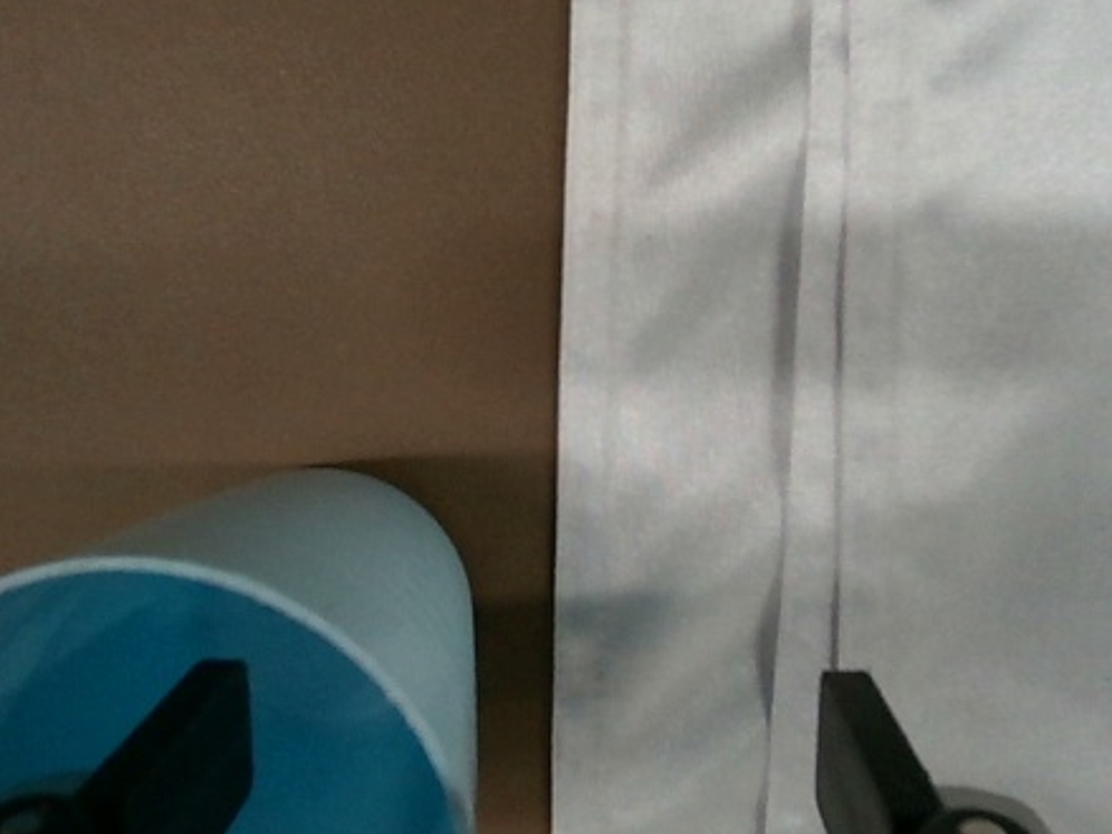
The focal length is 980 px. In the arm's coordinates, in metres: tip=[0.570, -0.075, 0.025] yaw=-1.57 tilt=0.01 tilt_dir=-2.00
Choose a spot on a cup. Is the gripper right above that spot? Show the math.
Cup: at (322, 602)
Going straight down, the gripper lands at: (543, 642)
Gap right in the image ≈ -0.023 m
Gap up in the image ≈ 0.036 m
Image right, in the arm's axes = (cos(yaw), sin(yaw)) = (cos(-1.57), sin(-1.57)) = (0.001, -1.000)
Image up, in the arm's axes = (-sin(yaw), cos(yaw)) = (1.000, 0.001)
Move = gap right * image right + gap up * image up = -0.023 * (0.001, -1.000) + 0.036 * (1.000, 0.001) = (0.036, 0.023) m
Goal = tip + move = (0.570, -0.075) + (0.036, 0.023) = (0.606, -0.052) m
Length of the move = sqrt(0.036^2 + 0.023^2) = 0.043 m
Lined up (within 0.02 m)? 0.043 >= 0.02, so no
